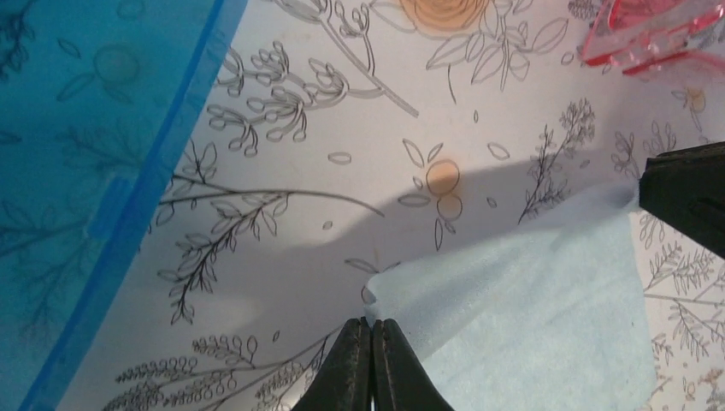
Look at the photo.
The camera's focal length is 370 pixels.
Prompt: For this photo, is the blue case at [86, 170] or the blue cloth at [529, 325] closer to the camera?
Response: blue case

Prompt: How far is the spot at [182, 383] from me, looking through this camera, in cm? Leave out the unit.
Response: 9.6

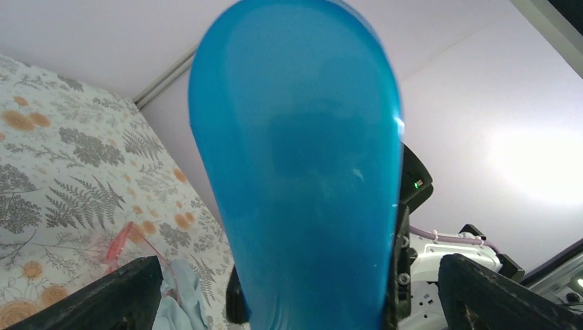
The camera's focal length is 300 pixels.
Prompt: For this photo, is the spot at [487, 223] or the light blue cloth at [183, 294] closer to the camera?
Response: light blue cloth at [183, 294]

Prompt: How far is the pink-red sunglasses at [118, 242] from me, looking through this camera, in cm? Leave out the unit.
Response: 45.7

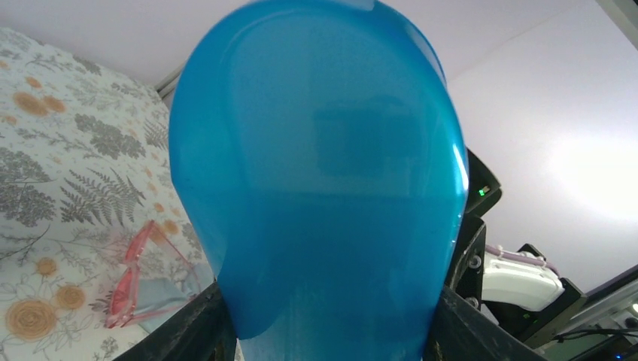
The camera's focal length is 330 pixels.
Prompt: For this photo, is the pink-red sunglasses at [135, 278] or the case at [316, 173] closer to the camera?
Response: case

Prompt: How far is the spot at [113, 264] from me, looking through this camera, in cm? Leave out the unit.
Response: 40.1

